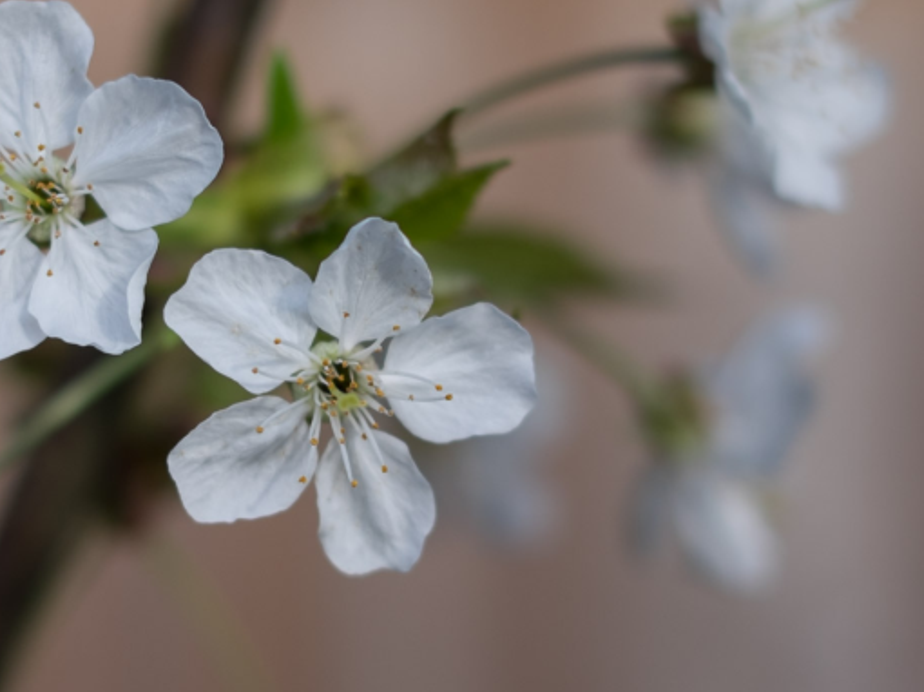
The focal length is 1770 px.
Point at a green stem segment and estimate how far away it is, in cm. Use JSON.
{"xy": [42, 428], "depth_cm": 12.9}
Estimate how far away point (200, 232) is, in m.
0.14
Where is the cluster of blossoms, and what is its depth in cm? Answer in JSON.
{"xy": [272, 308], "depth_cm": 11.2}
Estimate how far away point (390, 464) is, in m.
0.12
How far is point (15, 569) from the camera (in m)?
0.15
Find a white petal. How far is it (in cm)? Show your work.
Pixel: (765, 392)
Edge pixels: (734, 471), (796, 308)
Apparent span = sqrt((796 - 734)^2 + (471 - 308)^2) = 174 px
Actual span ≈ 1.7 cm
Depth = focal length * actual span / apparent span = 1770 * 1.7 / 174 = 17.3 cm
